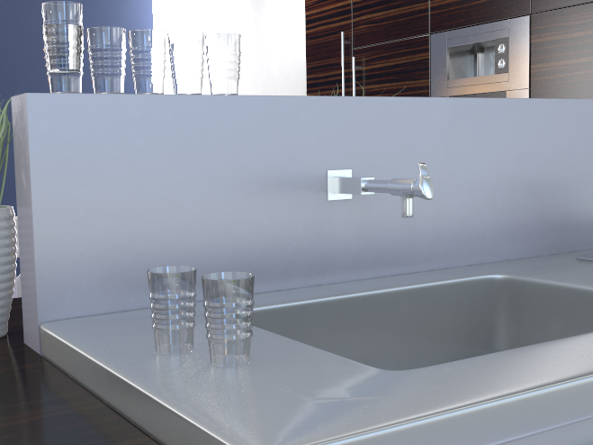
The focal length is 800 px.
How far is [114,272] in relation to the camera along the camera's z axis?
142cm

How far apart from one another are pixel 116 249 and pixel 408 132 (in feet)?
2.36

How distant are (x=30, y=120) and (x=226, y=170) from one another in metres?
0.39

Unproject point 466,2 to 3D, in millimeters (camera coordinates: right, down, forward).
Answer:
(1031, -1340, 4958)

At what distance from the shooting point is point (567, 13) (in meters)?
4.38

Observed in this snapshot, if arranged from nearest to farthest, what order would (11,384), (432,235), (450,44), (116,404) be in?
(116,404) < (11,384) < (432,235) < (450,44)

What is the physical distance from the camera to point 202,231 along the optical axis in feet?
4.96

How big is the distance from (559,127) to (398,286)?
71 centimetres

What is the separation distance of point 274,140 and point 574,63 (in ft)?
10.6

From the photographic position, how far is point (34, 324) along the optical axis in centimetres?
136

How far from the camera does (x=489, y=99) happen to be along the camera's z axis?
191 centimetres

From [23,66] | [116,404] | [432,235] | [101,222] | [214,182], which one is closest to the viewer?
[116,404]

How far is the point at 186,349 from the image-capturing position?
1.12 metres

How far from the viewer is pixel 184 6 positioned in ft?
27.0

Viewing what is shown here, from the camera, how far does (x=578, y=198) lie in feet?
6.94

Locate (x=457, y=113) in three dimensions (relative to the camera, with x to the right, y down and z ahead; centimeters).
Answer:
(37, -25, 186)

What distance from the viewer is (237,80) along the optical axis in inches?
61.3

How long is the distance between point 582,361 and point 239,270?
70cm

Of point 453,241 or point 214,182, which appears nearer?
point 214,182

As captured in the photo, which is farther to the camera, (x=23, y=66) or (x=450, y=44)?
(x=23, y=66)

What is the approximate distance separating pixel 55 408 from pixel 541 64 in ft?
13.2

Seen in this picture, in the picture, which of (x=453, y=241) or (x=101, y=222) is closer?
(x=101, y=222)

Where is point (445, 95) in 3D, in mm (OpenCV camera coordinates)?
(944, -803, 5158)
